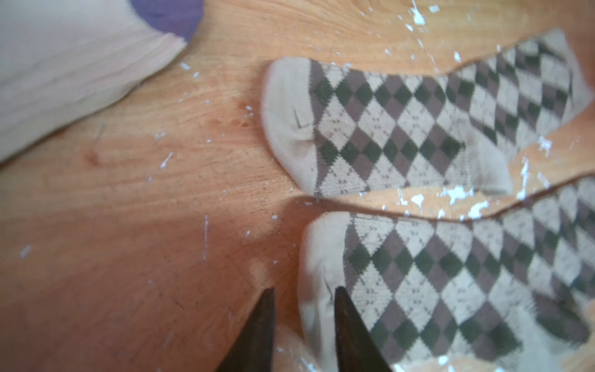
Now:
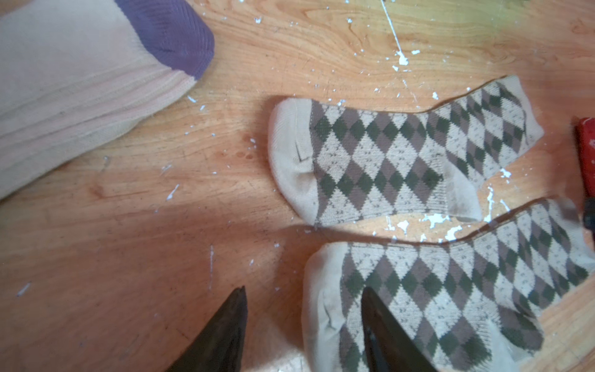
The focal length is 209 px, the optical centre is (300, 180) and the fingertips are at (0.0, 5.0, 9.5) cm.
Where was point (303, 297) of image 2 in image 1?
[299, 270]
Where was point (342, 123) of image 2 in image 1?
[346, 86]
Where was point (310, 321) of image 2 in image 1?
[307, 295]
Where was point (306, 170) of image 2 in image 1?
[306, 138]
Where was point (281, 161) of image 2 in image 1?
[275, 124]
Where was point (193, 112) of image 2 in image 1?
[186, 80]
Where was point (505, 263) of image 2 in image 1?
[542, 245]
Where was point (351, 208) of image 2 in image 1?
[356, 177]
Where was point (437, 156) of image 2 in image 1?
[458, 122]
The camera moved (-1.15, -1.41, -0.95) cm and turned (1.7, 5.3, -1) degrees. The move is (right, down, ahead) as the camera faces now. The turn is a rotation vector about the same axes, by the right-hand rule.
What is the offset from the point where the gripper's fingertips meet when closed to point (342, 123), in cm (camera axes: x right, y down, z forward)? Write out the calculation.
Same point in image 1: (346, 86)
Lens distortion: small, but non-square pixels can throw off triangulation
Depth by eye: about 14.6 cm
Right of the camera: about 2.9 cm
Down from the camera: about -3.7 cm
From the fingertips = (right, down, depth) - fingertips = (2.9, -3.7, 14.6) - (0.0, 5.0, 9.5) = (2.9, -8.7, 5.1) cm
Between the fingers? no
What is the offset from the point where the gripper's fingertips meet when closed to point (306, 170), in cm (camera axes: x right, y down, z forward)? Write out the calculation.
Same point in image 1: (306, 138)
Lens distortion: small
Corrected for the turn = (306, 138) rotated by (-1.7, -5.3, 1) degrees = (287, 144)
Parallax in y = 144 - 170 = -26 px
Pixels from centre = 144 - 180 = -36 px
Depth = (focal length * move down - pixels from centre * move ahead) / parallax = (209 * (-1.41) - (-36) * (-0.95)) / (-26) = (-294.69 - 34.2) / (-26) = -328.89 / (-26) = 12.6 cm
Right of the camera = (x - centre x) * depth / focal length = (306 - 300) * 12.6 / 209 = 0.4 cm
Down from the camera = (y - centre y) * depth / focal length = (170 - 180) * 12.6 / 209 = -0.6 cm
From the fingertips = (right, down, depth) - fingertips = (0.4, -0.6, 12.6) - (0.0, 5.0, 9.5) = (0.4, -5.6, 3.1) cm
Between the fingers? no
